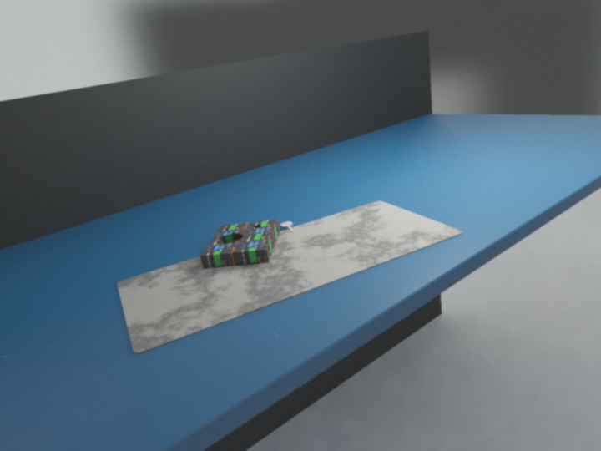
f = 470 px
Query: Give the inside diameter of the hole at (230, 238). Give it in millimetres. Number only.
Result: 47
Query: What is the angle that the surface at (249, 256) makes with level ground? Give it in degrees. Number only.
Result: 90
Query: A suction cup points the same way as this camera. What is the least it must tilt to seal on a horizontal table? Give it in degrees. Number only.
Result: 69
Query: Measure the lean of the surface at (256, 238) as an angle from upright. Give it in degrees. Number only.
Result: 90
